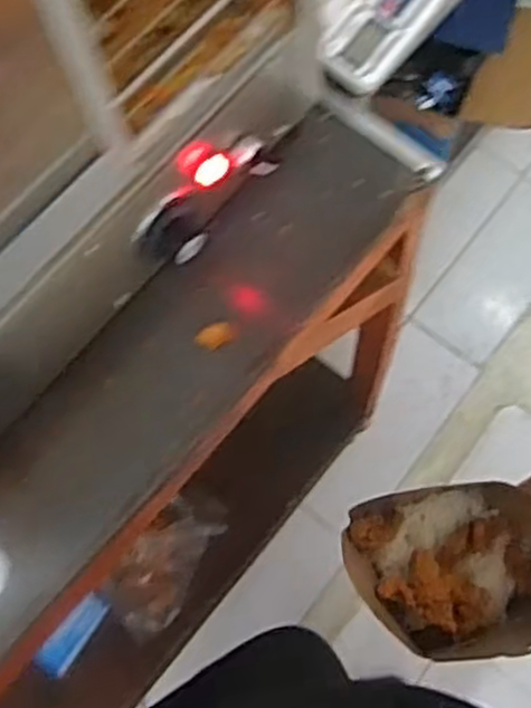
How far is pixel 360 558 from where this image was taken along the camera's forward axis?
54.9 centimetres

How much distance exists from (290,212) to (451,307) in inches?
37.22

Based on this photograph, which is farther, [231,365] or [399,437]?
[399,437]

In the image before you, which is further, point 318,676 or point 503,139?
point 503,139

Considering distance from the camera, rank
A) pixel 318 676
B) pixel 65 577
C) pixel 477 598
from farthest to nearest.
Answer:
pixel 318 676 > pixel 65 577 > pixel 477 598

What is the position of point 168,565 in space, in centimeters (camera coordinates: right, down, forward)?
(-14.5, 32.2, 128.0)

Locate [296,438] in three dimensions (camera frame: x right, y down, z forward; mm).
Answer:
(53, 136, 1336)

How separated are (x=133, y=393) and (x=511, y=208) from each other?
4.242 feet

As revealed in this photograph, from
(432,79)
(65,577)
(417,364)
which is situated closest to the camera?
(65,577)

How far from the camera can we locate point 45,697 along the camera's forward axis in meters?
1.27

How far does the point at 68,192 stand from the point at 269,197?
0.22 metres

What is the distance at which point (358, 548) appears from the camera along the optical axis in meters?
0.55

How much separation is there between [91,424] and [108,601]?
732 mm

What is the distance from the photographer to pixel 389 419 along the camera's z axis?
1.52 m

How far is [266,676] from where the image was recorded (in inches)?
36.42

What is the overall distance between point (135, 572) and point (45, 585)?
68.1 centimetres

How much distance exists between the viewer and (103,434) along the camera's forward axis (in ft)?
2.04

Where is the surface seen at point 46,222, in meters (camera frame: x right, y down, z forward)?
(-0.131, -0.080, 0.512)

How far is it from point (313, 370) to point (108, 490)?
2.397 ft

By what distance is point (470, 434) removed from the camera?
147.2cm

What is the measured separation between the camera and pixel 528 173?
5.557 ft

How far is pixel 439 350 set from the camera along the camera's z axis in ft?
5.12

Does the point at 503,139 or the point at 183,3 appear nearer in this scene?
the point at 183,3
